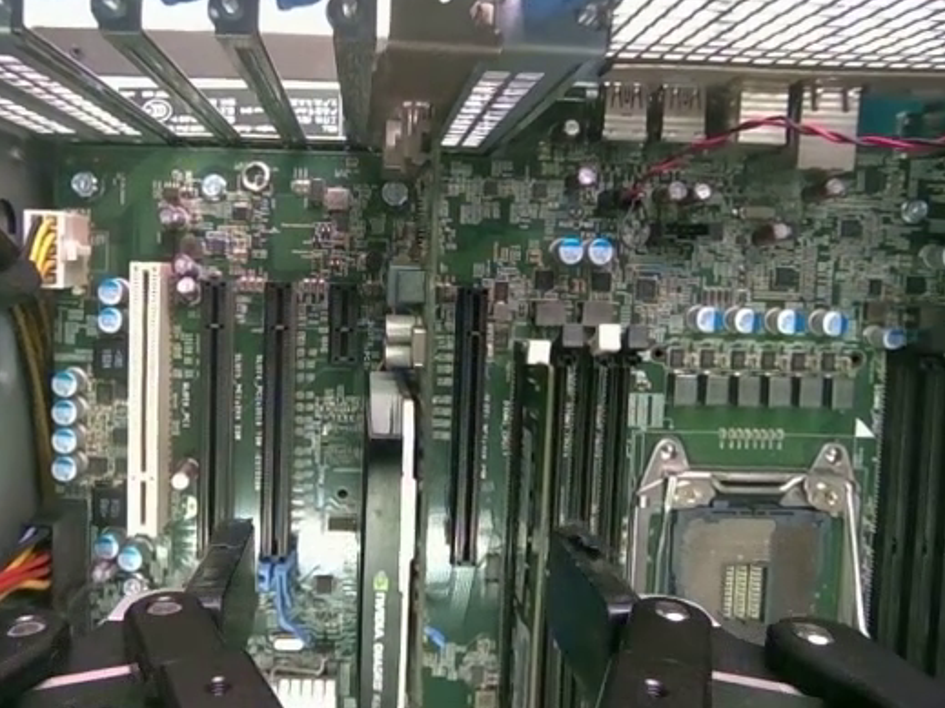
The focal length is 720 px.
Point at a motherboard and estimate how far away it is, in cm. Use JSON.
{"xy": [629, 341], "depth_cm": 22.9}
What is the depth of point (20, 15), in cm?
12.3
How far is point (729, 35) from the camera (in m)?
0.17
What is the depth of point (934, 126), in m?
0.23
